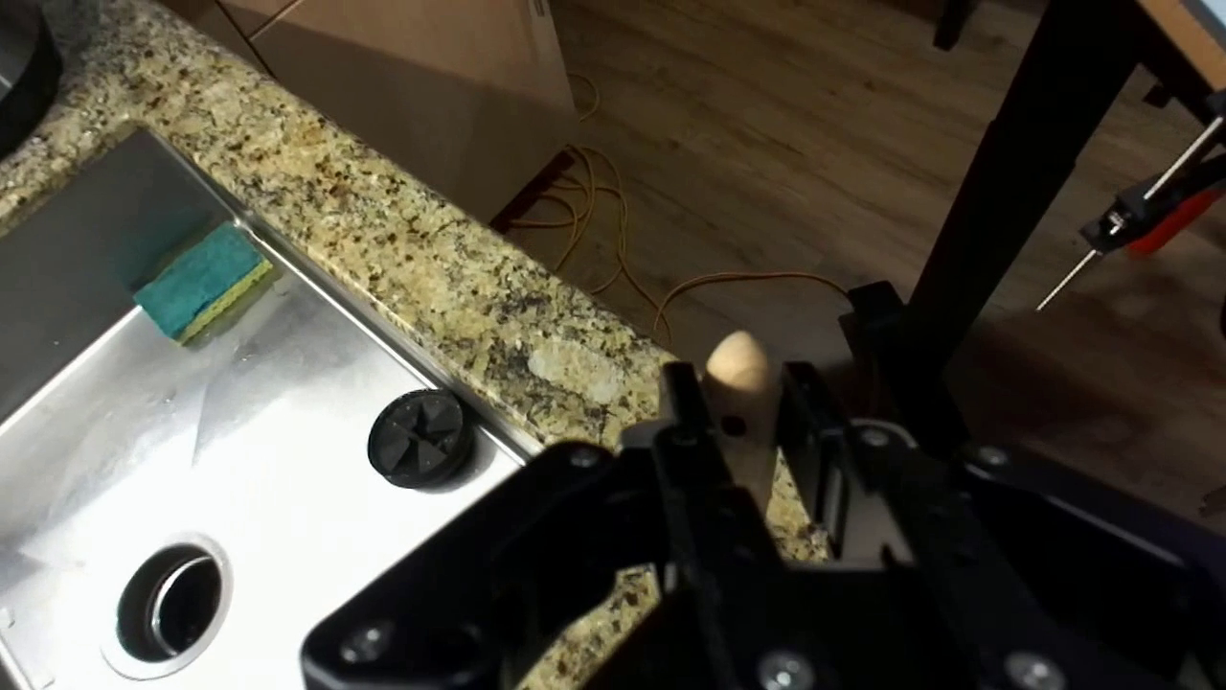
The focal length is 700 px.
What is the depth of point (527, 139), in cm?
139.7
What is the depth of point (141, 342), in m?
0.678
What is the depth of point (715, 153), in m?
1.555
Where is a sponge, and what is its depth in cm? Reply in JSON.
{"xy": [215, 271], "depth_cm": 67.8}
